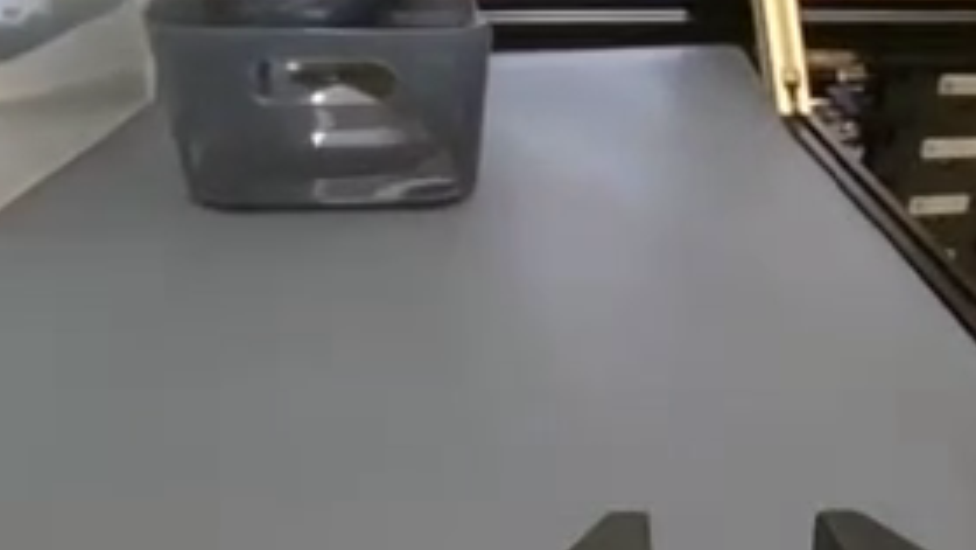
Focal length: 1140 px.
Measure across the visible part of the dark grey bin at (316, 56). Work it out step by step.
Physical span: about 13.1 cm
Edges: (155, 56), (488, 56)
Span in the image = 488 - 155 = 333 px
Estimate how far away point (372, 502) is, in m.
0.336
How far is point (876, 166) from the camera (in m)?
0.758
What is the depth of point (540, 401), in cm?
38.5
